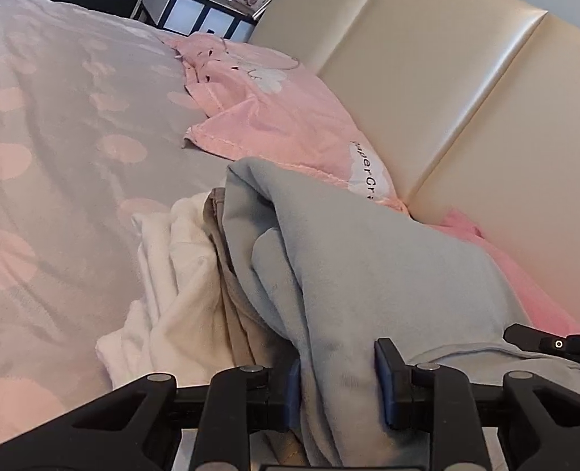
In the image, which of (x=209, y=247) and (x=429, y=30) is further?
(x=429, y=30)

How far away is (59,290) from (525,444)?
322 millimetres

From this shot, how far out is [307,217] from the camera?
16.2 centimetres

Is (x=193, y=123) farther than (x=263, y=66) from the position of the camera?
No

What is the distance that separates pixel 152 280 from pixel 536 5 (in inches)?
37.85

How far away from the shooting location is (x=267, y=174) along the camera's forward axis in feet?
0.58

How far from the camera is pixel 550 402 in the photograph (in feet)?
0.25

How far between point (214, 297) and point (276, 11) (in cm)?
138.7

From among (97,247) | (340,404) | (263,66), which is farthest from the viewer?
(263,66)

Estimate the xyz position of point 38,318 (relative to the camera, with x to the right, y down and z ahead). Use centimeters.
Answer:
(-18.5, 5.8, 26.4)

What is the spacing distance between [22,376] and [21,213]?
6.63 inches

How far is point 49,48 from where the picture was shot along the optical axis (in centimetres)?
64.6

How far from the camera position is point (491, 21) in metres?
0.73

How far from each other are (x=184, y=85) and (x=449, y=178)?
0.57m

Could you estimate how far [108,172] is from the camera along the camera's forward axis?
0.46 m

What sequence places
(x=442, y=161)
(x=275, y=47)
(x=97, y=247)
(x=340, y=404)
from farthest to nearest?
(x=275, y=47) > (x=442, y=161) > (x=97, y=247) > (x=340, y=404)

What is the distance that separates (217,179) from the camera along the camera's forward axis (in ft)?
1.89

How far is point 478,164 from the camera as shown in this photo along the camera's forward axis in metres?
0.73

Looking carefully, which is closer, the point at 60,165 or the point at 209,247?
the point at 209,247

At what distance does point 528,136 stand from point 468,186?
0.15 metres

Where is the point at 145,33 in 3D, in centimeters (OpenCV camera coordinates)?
(-41.8, -55.6, 103.3)

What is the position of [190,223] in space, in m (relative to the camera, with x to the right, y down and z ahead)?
(-0.048, -0.006, 0.198)

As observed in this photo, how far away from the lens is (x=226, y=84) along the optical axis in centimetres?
79.3
